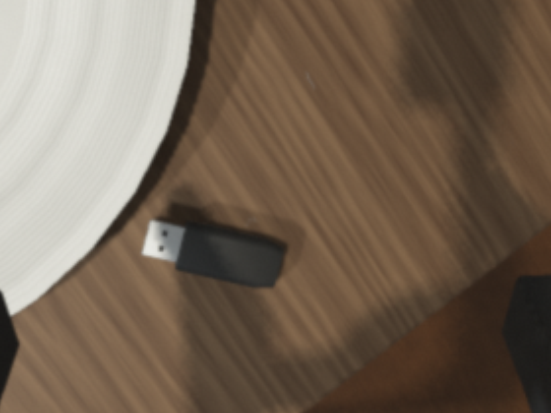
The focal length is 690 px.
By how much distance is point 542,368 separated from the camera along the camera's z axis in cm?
12.0

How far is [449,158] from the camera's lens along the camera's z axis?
0.258 meters

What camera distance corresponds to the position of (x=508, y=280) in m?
1.254

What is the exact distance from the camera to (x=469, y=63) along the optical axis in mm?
257

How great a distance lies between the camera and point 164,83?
21.6cm

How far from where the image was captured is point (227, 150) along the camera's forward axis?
243mm

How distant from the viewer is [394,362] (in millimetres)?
1223

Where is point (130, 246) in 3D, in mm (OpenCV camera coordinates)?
(-50, 14, 239)

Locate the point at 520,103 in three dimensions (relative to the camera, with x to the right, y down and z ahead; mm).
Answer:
(94, -40, 262)

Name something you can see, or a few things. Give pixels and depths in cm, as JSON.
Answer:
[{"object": "plug", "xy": [215, 252], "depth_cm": 23.5}]

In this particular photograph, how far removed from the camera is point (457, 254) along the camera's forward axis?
0.858ft
